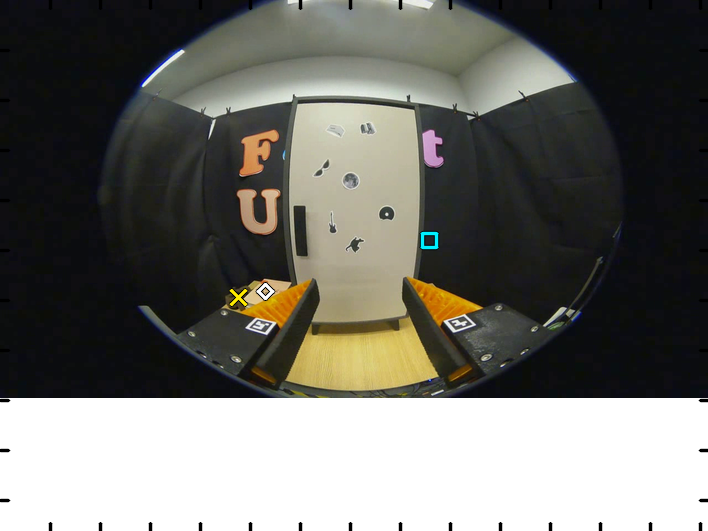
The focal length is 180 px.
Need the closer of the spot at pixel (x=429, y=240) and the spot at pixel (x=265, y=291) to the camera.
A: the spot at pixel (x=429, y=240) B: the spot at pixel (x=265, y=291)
B
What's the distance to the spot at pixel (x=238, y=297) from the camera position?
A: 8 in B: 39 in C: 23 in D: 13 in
C
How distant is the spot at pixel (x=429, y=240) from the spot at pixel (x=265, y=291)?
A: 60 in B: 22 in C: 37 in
C
